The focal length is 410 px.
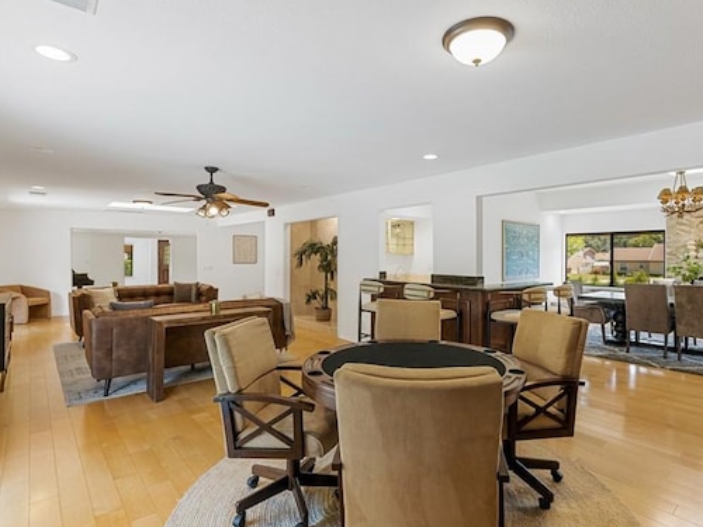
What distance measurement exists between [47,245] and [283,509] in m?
9.92

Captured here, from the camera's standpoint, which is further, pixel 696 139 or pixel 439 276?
pixel 439 276

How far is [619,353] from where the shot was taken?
5332mm

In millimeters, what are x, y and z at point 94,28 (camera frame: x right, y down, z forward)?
(-1175, -1086, 1975)

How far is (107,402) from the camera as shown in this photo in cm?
397

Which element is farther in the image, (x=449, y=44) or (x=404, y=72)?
(x=404, y=72)

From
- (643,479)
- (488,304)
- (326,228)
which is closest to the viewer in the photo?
(643,479)

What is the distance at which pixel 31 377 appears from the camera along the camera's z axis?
4.82m

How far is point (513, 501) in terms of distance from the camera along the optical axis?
87.5 inches

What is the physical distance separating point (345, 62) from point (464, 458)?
6.61ft

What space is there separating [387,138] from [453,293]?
88.2 inches

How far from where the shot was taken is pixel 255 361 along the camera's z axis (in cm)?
236

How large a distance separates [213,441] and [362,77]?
271cm

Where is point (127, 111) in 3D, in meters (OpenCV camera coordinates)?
(-1.62, -1.11, 3.11)

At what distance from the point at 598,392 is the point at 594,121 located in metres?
2.57

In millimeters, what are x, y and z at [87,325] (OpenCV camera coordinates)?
(-2556, 602, 4227)

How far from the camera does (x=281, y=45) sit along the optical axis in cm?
207

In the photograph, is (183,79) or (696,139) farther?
(696,139)

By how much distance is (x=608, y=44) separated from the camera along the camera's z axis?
1941mm

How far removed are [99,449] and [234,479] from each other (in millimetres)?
1148

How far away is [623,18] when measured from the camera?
1721 millimetres

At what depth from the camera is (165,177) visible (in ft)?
18.6

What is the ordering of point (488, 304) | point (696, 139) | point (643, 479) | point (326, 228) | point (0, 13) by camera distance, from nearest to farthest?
point (0, 13)
point (643, 479)
point (696, 139)
point (488, 304)
point (326, 228)
